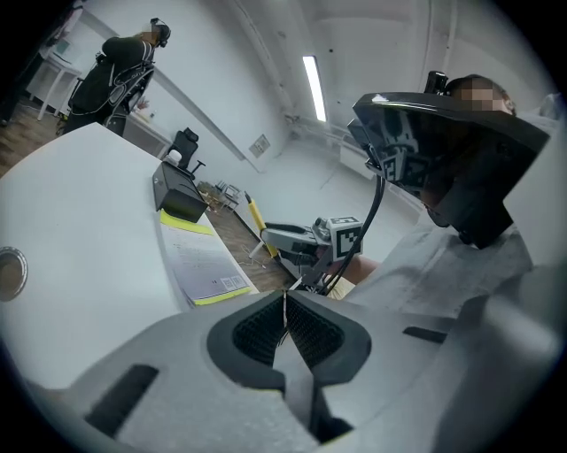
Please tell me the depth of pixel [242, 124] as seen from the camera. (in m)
2.44 m.

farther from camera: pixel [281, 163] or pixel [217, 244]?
Pixel [281, 163].

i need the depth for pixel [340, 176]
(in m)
2.95 m.

